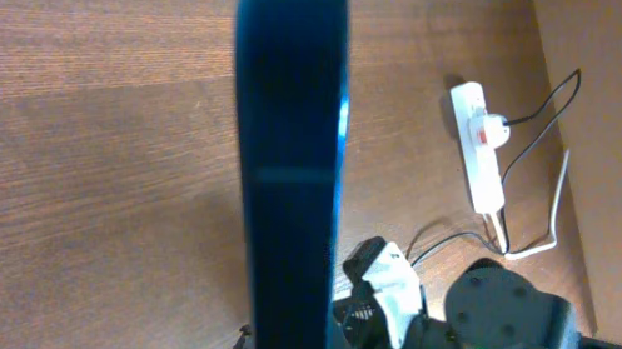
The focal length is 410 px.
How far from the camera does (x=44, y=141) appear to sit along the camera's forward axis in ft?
0.977

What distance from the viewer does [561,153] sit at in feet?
2.987

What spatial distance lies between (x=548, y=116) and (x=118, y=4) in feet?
2.854

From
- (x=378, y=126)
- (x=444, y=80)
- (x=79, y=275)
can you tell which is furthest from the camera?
(x=444, y=80)

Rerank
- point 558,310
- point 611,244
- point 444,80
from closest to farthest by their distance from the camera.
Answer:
point 558,310 < point 444,80 < point 611,244

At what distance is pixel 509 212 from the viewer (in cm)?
72.8

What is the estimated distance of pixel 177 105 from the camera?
0.366 m

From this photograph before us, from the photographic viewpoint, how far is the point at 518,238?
740 mm

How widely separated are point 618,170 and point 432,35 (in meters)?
0.537

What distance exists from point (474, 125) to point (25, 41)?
561 millimetres

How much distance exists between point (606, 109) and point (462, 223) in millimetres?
480

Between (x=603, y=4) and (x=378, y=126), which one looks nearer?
(x=378, y=126)

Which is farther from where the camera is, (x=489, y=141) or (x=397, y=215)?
(x=489, y=141)

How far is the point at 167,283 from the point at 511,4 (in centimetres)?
84.6

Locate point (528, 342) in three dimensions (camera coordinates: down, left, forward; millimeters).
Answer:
(93, -121, 224)

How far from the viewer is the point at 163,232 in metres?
0.344

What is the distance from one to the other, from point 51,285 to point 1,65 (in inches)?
6.40

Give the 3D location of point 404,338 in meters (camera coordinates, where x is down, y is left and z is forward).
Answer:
(0.132, -0.076, 0.324)

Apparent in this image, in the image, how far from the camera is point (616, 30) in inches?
31.89

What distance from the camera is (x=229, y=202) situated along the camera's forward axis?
0.387 metres

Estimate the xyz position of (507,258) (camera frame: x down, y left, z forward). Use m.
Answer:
(0.146, -0.341, 0.704)

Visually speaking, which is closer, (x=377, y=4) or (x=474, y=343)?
(x=474, y=343)

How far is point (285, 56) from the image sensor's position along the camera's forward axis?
4.2 cm
